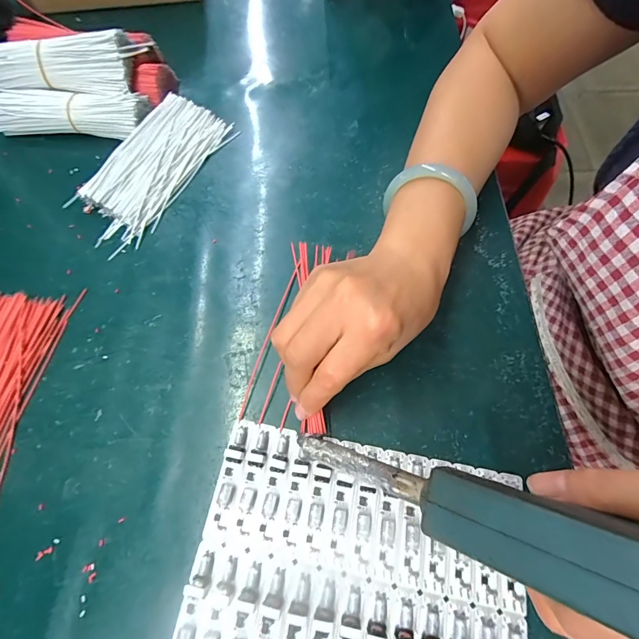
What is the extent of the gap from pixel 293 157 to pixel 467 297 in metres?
0.21

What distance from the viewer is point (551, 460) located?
246mm

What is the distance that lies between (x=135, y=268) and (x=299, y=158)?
183 millimetres

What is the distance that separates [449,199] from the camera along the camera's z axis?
0.26 m

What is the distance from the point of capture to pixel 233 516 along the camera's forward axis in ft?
0.77

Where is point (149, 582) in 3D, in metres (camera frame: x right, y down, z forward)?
(-0.102, 0.158, 0.221)

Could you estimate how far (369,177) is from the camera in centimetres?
34.5

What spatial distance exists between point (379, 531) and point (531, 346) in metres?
0.17

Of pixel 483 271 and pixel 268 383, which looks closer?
pixel 268 383

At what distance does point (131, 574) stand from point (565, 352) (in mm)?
342

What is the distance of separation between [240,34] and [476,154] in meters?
0.34

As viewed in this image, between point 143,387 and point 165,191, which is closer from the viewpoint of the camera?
point 143,387

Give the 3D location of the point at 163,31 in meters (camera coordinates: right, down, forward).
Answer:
(-0.182, -0.336, 0.429)

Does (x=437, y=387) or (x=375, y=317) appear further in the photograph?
(x=437, y=387)

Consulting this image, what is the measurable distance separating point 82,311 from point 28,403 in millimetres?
76

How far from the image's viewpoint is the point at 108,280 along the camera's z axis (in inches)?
12.09

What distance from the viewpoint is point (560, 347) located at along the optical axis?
0.30 meters

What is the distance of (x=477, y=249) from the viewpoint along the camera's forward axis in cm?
31.1

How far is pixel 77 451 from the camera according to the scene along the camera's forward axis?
0.830 ft

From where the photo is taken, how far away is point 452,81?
303 mm

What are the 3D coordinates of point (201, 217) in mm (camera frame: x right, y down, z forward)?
(-106, -91, 332)

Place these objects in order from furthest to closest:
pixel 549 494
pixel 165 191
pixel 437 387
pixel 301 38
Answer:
pixel 301 38, pixel 165 191, pixel 437 387, pixel 549 494

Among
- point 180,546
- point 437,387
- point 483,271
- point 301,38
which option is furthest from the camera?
point 301,38
